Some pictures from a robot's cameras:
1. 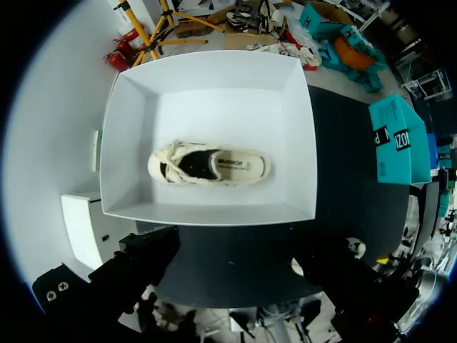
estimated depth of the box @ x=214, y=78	30.0 cm
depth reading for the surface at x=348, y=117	34.9 cm
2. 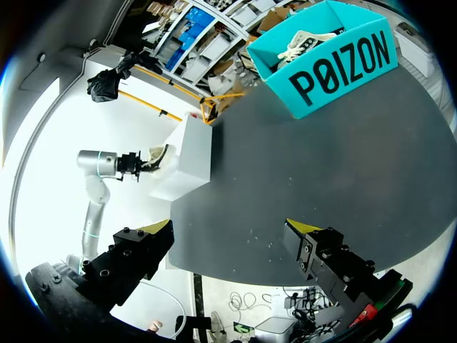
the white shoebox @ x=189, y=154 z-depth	56.1 cm
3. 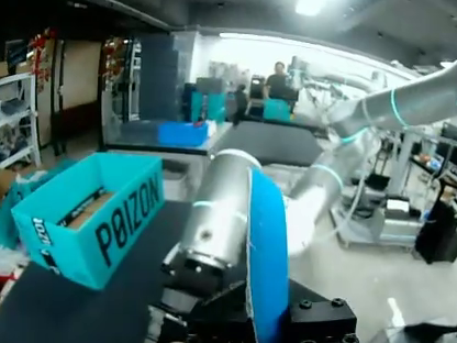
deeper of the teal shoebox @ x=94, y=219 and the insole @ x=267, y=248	the teal shoebox
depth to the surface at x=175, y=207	74.7 cm
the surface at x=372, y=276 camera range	133.9 cm
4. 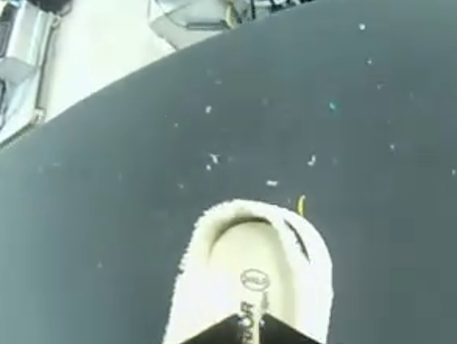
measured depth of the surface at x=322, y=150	19.7 cm
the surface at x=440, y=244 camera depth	15.7 cm
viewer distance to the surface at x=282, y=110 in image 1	34.3 cm
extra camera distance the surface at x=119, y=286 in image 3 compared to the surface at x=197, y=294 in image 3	13.4 cm
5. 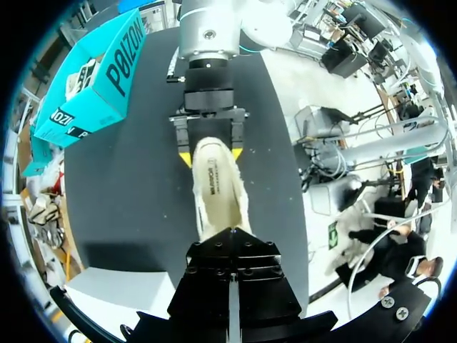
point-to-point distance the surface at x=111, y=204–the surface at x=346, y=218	189.1 cm
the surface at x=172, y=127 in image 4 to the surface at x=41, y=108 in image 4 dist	167.4 cm
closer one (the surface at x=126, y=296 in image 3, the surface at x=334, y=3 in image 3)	the surface at x=126, y=296 in image 3
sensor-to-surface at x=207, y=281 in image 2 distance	138.9 cm
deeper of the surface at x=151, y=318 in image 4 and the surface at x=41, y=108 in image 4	the surface at x=41, y=108 in image 4
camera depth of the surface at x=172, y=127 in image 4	24.8 cm
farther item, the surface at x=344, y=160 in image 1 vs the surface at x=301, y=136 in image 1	the surface at x=344, y=160 in image 1
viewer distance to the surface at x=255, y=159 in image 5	33.3 cm
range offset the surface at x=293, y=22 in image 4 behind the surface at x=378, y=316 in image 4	5.7 cm
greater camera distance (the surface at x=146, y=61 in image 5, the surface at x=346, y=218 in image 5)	the surface at x=346, y=218 in image 5
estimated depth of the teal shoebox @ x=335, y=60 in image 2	19.1 cm
